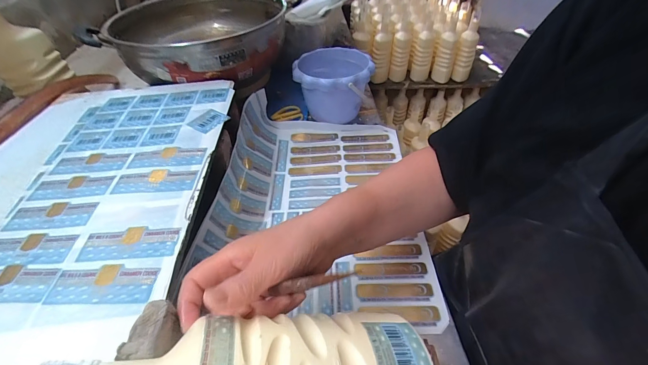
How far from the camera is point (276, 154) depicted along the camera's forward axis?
58.3 centimetres

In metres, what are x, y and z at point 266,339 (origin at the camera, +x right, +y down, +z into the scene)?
(-0.039, 0.105, 0.212)

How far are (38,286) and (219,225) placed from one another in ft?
0.620

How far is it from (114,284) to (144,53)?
0.383 meters

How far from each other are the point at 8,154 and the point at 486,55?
5.651ft

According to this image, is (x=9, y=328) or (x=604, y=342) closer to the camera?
(x=604, y=342)

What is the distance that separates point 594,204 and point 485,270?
4.24 inches

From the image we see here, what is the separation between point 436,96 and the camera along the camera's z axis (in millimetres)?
1353

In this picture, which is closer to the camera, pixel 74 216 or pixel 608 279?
pixel 608 279

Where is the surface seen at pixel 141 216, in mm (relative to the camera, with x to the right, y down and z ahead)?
(-190, 36, 327)

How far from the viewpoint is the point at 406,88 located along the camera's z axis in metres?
1.356

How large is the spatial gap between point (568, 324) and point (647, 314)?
48 mm

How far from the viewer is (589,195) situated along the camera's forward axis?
0.203 m

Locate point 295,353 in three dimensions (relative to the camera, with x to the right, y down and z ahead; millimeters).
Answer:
(-18, 113, 208)

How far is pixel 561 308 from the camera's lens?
21.8cm

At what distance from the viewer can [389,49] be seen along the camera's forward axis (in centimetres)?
127.0

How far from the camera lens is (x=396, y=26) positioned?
135.9 cm

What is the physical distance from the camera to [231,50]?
500 millimetres

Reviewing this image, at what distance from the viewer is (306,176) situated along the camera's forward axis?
54.5cm

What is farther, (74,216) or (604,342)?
(74,216)

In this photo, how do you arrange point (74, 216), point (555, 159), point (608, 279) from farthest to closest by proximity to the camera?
1. point (74, 216)
2. point (555, 159)
3. point (608, 279)

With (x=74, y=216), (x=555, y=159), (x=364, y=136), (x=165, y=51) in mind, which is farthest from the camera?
(x=364, y=136)

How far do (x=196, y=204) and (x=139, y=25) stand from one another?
575mm
